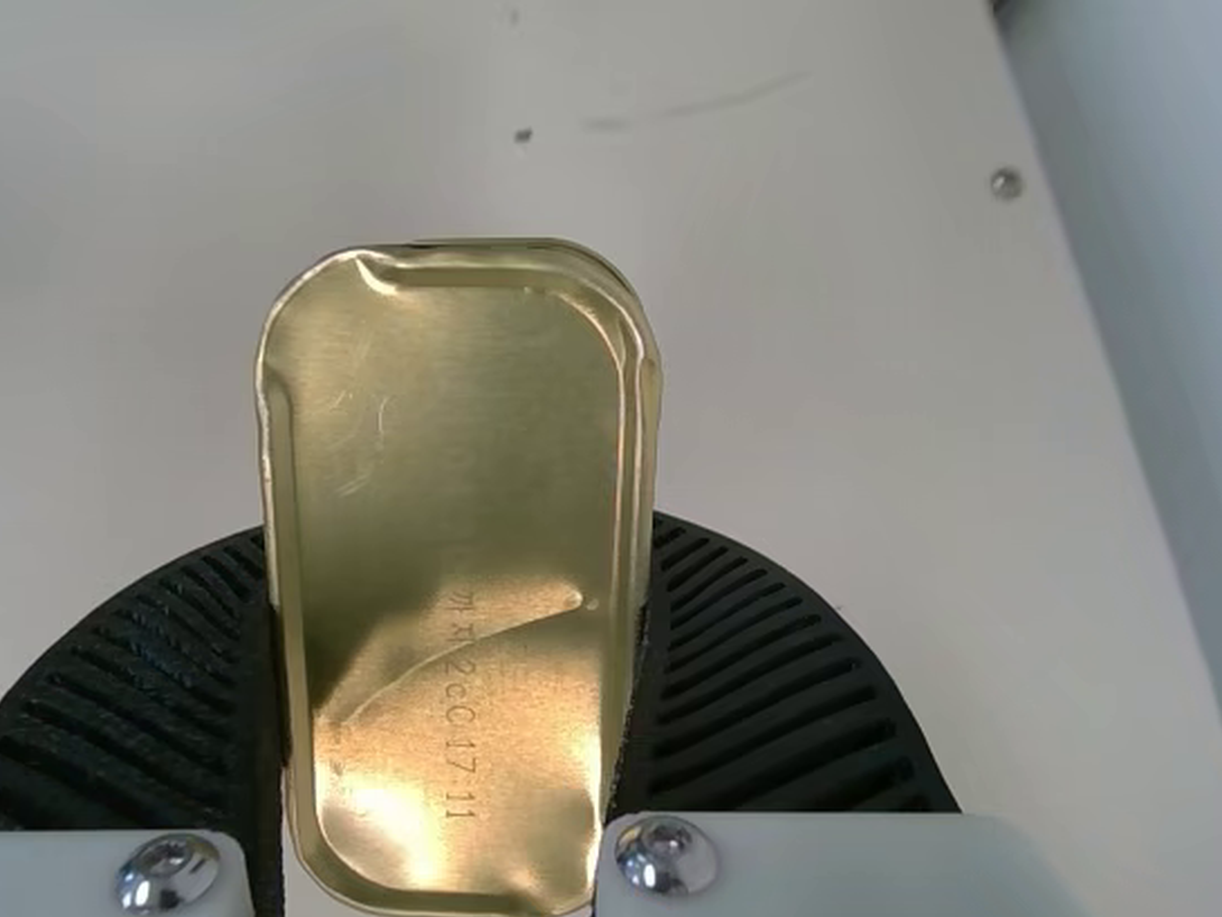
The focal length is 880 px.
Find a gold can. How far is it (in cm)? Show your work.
Pixel: (460, 393)
Endpoints: (457, 243), (457, 915)
Apparent span = 915 − 243 = 672 px
True span ≈ 8.2 cm
Depth = focal length × true span ÷ apparent span = 880 × 8.2 ÷ 672 = 10.7 cm
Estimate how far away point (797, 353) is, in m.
0.36
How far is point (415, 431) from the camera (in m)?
0.10
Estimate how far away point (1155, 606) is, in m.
0.35
